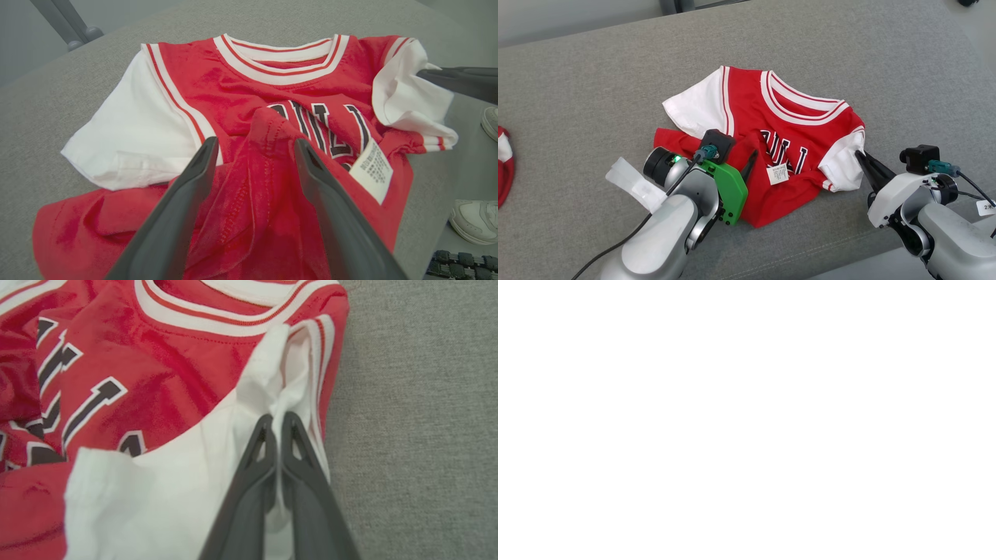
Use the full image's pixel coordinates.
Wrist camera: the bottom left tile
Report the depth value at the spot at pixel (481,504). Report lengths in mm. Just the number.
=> 109
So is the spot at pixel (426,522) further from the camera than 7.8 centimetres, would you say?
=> yes
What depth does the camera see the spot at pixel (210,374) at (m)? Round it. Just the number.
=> 0.15
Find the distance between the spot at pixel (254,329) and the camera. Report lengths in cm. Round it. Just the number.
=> 16
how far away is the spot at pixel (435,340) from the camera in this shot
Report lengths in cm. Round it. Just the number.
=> 14
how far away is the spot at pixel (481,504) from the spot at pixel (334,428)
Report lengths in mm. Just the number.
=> 62
